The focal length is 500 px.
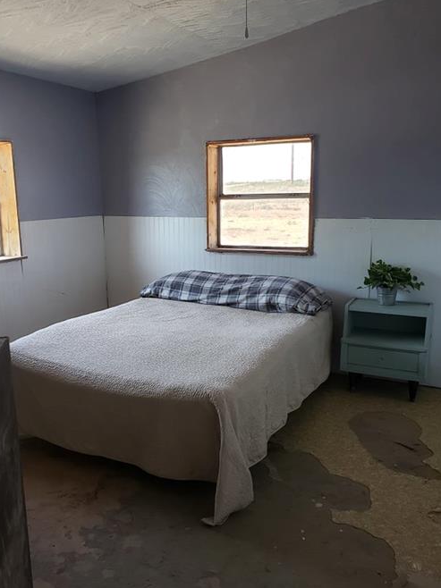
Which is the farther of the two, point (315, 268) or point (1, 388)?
point (315, 268)

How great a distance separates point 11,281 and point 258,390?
2.34 meters

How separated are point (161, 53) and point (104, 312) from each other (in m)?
1.97

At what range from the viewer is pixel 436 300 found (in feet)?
11.5

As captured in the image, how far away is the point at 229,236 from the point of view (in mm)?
4285

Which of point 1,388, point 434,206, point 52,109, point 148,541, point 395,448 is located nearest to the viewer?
point 1,388

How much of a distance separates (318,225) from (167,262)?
1433 mm

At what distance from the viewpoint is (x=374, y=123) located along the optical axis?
11.5 feet

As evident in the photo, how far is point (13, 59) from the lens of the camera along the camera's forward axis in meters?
3.37

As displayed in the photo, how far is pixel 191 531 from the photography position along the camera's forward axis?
2.11 m

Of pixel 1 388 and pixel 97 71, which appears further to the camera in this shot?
pixel 97 71

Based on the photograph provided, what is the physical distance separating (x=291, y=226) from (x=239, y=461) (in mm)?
2288

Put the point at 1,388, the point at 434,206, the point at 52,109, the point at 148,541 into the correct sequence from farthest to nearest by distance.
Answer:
the point at 52,109, the point at 434,206, the point at 148,541, the point at 1,388

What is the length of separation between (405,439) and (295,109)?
243cm

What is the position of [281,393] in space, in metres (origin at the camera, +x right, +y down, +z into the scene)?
(0.33, 0.54, 2.72)

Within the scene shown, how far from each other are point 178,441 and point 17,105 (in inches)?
114

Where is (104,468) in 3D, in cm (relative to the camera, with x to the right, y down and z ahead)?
(-61, 91, 258)

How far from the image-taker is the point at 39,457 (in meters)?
2.71

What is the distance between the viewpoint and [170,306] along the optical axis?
374cm

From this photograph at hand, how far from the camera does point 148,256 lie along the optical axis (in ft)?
15.1

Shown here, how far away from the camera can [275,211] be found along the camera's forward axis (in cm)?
402

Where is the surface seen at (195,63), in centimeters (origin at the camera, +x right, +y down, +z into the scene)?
(-20, -188, 404)

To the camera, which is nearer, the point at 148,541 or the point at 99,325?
the point at 148,541
